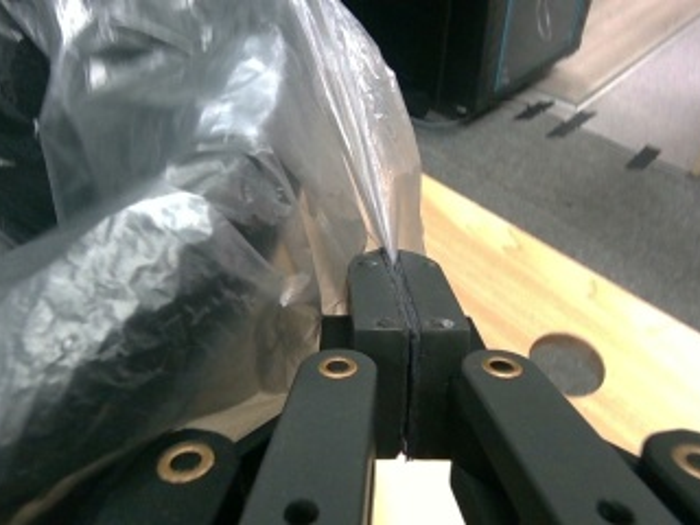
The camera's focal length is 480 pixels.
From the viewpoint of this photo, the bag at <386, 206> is 11.2 cm away.
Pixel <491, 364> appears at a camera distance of 7.2 cm.
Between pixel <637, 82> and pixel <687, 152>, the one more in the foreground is pixel <687, 152>.
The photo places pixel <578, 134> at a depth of 157.4 cm.
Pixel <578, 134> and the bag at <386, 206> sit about 169.6 cm from each other.
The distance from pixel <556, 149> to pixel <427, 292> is 162.6 cm.
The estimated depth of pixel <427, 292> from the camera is 8.9 cm.
